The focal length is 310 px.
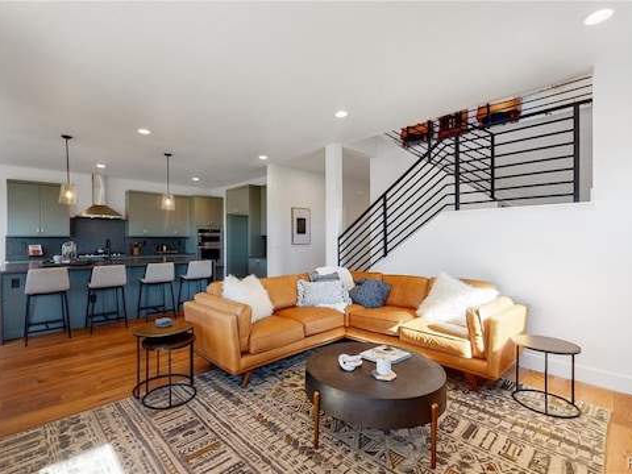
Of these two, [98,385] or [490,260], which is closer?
[98,385]

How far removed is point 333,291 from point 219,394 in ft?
5.77

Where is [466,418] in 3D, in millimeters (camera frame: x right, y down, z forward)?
(1084, 1321, 2388)

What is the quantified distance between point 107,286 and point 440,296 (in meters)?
4.29

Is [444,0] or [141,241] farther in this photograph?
[141,241]

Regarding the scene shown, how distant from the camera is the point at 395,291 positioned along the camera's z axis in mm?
3963

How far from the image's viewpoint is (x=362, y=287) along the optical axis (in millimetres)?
3950

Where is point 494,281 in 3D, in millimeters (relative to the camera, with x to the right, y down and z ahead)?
(1943, 486, 3635)

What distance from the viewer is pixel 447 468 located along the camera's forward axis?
1.86 meters

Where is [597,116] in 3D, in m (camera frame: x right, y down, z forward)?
(2.50, -1.08, 3.04)

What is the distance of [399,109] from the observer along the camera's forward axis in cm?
368

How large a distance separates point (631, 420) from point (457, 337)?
3.92 ft

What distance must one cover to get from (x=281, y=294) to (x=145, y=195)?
5.30 m

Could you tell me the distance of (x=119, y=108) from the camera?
10.6 feet

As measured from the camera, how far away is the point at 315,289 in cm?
382

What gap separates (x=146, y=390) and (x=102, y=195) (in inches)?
221

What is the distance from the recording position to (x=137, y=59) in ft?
7.79

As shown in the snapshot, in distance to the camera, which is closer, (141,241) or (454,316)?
(454,316)

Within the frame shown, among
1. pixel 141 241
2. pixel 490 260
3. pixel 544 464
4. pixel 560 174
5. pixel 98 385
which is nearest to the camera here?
pixel 544 464

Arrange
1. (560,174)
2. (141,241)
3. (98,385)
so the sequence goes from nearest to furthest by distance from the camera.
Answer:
1. (98,385)
2. (560,174)
3. (141,241)

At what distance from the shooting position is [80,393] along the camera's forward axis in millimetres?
2494

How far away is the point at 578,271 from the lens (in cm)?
313

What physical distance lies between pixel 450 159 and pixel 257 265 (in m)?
4.46
